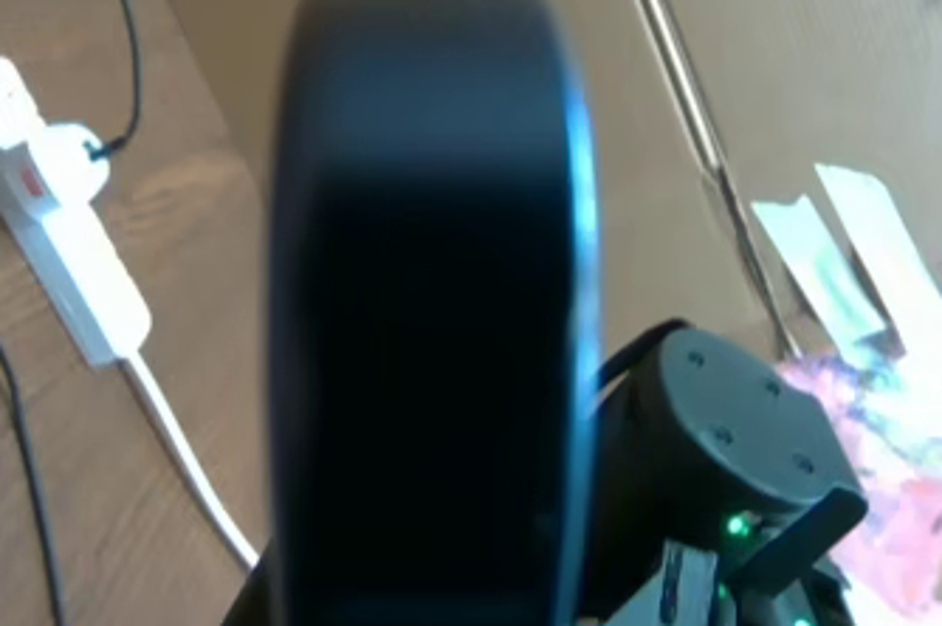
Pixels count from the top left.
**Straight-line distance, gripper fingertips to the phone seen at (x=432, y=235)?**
~5.7 cm.

